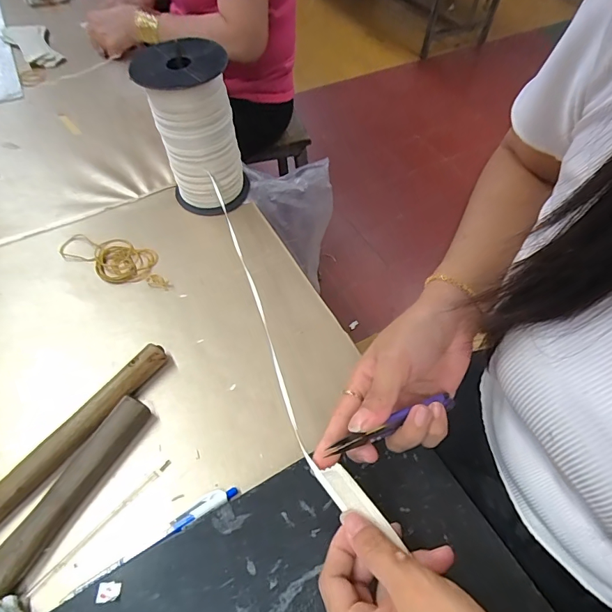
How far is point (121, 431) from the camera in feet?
1.15

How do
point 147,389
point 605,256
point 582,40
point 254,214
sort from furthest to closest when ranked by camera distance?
point 254,214 → point 147,389 → point 582,40 → point 605,256

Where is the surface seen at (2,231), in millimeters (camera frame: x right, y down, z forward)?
(-373, -91, 507)

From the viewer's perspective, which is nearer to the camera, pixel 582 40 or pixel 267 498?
pixel 582 40

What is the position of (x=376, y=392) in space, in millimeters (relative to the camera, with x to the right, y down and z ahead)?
(49, 60, 287)

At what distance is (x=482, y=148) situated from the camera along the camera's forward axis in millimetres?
2033

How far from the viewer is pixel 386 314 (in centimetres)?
132.1

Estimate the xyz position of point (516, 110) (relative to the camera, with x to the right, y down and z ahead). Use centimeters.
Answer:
(15.0, -13.9, 29.3)

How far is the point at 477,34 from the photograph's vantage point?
7.754ft

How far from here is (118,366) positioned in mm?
411

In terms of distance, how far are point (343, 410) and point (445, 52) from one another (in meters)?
2.63

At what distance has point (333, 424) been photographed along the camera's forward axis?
0.967ft

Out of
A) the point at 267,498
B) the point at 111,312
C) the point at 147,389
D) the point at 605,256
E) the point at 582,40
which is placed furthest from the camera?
the point at 111,312

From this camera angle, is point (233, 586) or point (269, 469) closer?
point (233, 586)

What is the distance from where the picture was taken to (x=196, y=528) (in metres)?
0.30

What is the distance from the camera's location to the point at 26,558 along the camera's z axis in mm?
295

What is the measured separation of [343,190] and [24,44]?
1.25 meters

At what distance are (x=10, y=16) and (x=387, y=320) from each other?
3.836ft

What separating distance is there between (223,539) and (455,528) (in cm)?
17.3

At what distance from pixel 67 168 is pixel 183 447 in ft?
1.46

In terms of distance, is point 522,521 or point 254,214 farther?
point 254,214

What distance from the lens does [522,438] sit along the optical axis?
0.31 meters

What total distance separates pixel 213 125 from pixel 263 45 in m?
0.43
